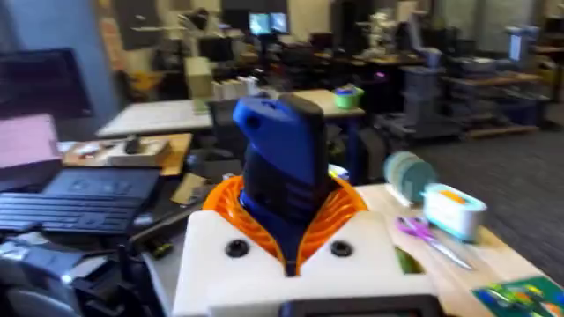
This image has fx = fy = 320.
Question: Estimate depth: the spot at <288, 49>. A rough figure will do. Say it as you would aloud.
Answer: four hundred eighty-six centimetres

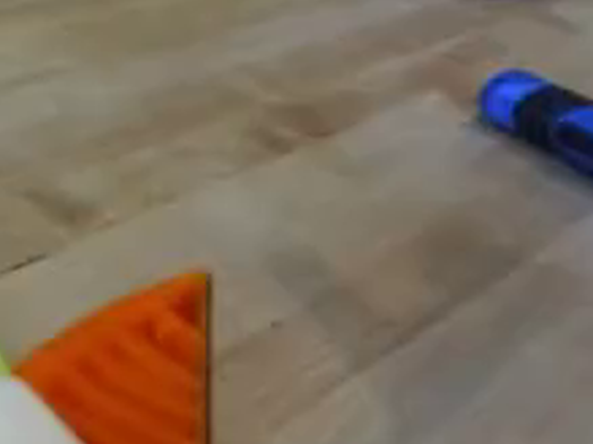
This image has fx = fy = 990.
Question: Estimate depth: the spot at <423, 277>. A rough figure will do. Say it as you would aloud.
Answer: fifty-one centimetres

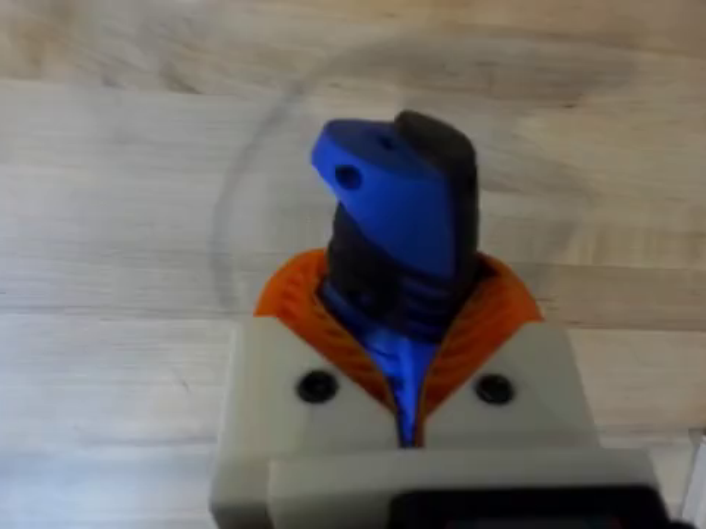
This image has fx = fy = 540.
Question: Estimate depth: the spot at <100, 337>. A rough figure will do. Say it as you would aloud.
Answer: thirty-seven centimetres

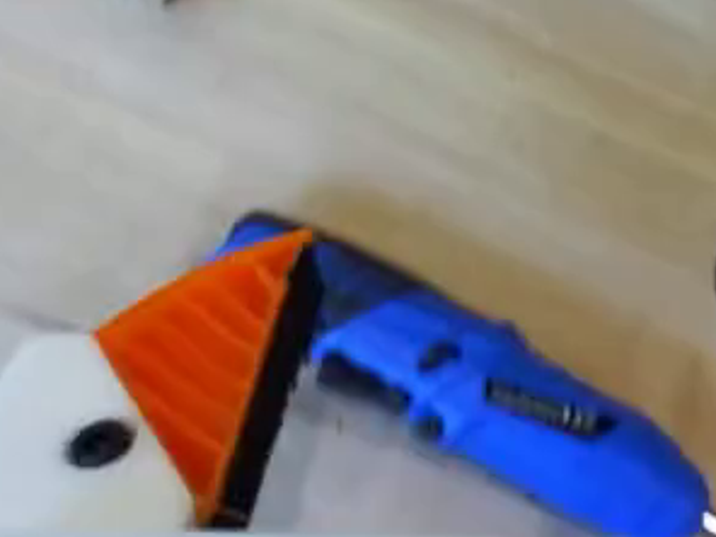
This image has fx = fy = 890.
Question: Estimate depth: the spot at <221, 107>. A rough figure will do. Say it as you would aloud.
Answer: thirty-nine centimetres

